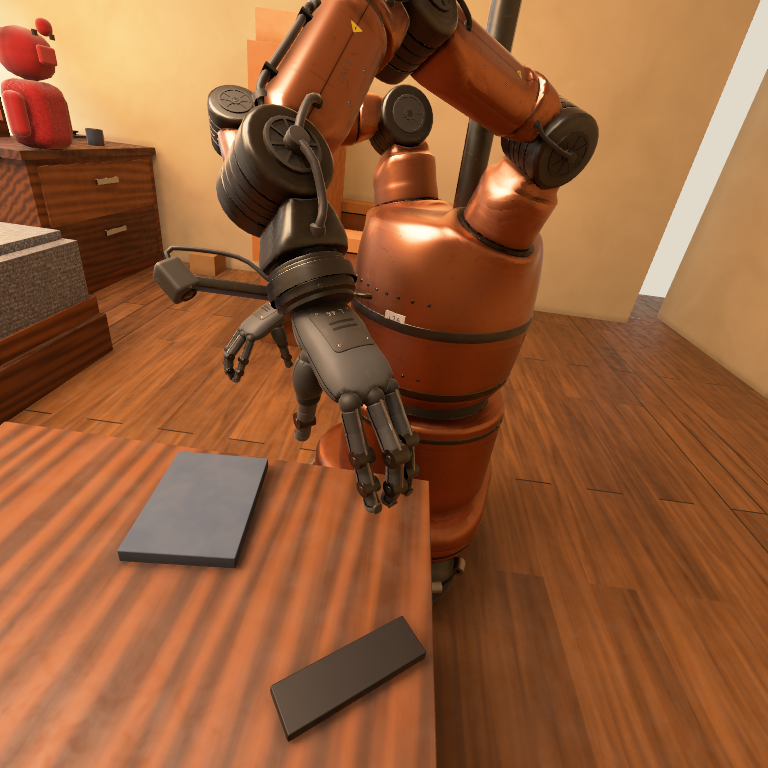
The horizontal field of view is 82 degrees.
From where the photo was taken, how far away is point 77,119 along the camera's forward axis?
9.634 feet

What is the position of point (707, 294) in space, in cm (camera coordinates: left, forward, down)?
(-222.6, 302.6, -61.6)

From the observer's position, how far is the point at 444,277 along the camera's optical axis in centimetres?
76.0

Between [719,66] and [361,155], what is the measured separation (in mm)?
2162

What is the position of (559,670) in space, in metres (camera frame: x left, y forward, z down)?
(-0.401, 1.004, 0.654)

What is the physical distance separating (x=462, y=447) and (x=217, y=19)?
121.48 inches

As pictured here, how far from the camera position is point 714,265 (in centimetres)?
299.8

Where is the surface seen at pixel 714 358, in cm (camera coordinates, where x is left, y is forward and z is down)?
(-216.3, 287.8, -16.7)

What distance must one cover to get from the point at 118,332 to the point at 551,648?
226.4 centimetres

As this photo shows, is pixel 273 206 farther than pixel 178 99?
No

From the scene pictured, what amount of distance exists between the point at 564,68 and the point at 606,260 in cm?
123.3

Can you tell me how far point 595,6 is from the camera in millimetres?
2476

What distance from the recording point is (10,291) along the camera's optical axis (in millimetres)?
1501

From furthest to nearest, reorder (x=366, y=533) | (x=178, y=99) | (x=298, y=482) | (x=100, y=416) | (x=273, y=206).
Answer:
(x=178, y=99), (x=100, y=416), (x=298, y=482), (x=366, y=533), (x=273, y=206)

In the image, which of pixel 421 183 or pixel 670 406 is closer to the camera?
pixel 421 183

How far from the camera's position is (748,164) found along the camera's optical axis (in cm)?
281.8

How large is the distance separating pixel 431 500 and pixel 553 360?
5.988 feet

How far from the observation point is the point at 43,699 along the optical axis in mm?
465

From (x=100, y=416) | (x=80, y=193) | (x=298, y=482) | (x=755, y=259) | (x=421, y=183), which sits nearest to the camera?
(x=298, y=482)

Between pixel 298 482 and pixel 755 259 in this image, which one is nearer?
pixel 298 482

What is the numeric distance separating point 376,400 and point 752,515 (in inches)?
74.28

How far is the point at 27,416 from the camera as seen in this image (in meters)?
1.56

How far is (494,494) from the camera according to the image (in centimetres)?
149.5
